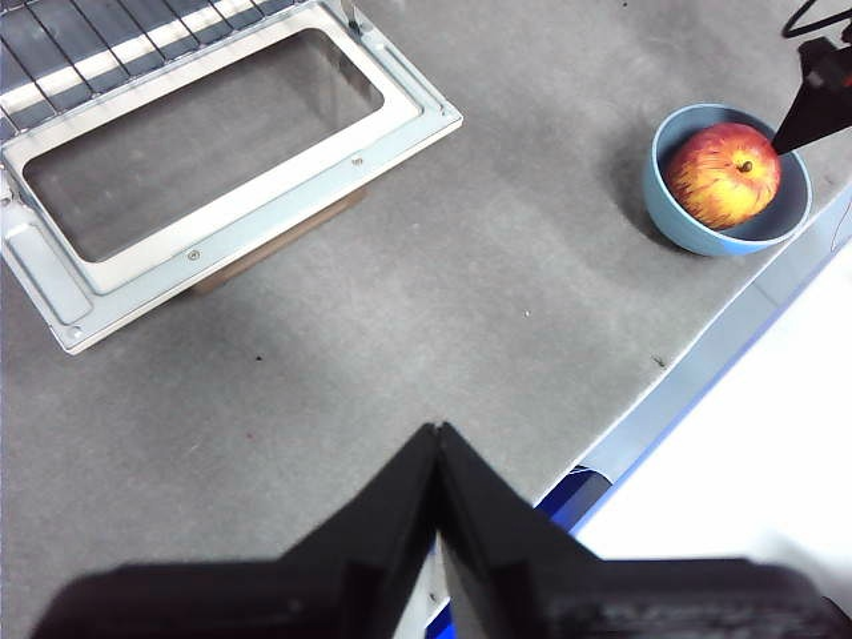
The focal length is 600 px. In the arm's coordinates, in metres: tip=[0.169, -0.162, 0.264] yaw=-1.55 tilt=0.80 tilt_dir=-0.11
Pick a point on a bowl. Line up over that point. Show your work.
Bowl: at (686, 224)
Where the gripper would land: (383, 556)
Offset right in the image: about 0.201 m
Offset up in the image: about 0.212 m
Image right, in the arm's axes = (cos(yaw), sin(yaw)) = (cos(-1.55), sin(-1.55)) = (0.021, -1.000)
Image up, in the arm's axes = (-sin(yaw), cos(yaw)) = (1.000, 0.021)
Move = offset right * image right + offset up * image up = 0.201 * (0.021, -1.000) + 0.212 * (1.000, 0.021) = (0.216, -0.197) m
New position = tip + move = (0.169, -0.162) + (0.216, -0.197) = (0.385, -0.359) m
Distance to move = sqrt(0.216^2 + (-0.197)^2) = 0.292 m
Lined up before moving (within 0.02 m)? 0.292 >= 0.02, so no
